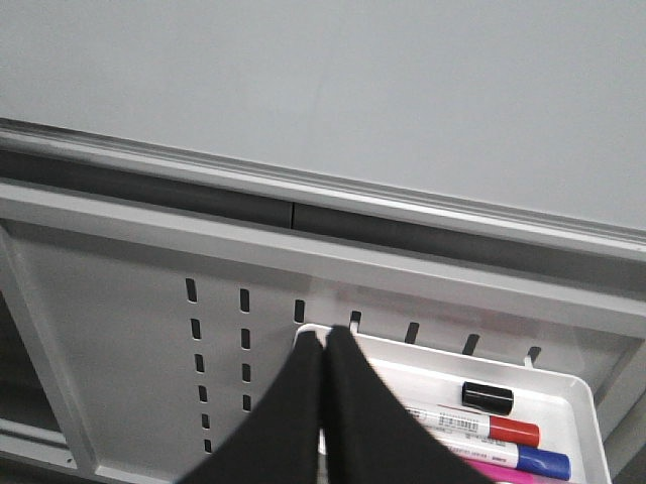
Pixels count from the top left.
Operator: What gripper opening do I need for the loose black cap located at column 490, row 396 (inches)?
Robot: That'd be about 0.7 in.
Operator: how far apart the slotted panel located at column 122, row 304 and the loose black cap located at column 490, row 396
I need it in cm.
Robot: 27.6 cm
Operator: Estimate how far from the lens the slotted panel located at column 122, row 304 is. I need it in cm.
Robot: About 38.1 cm.
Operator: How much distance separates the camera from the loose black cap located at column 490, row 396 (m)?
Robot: The loose black cap located at column 490, row 396 sits about 0.336 m away.
